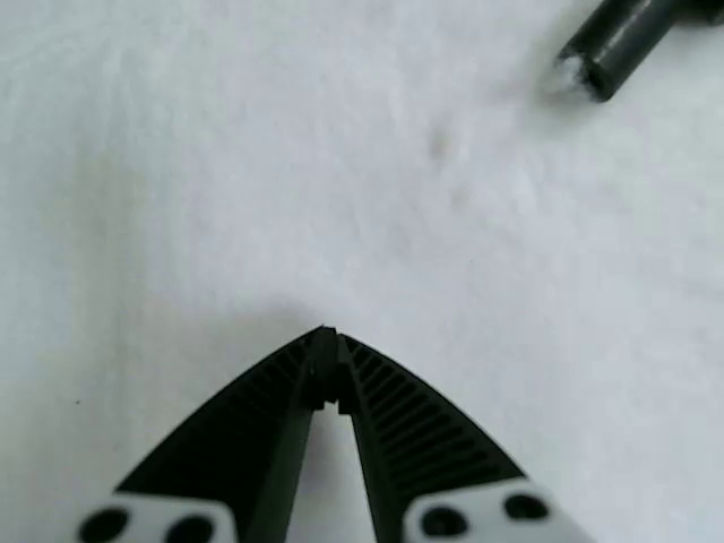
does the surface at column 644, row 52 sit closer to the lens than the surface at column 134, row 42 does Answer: yes
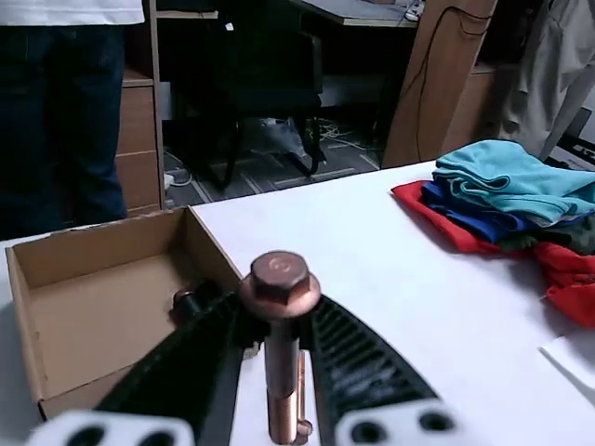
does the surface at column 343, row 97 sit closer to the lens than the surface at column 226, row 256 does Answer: no
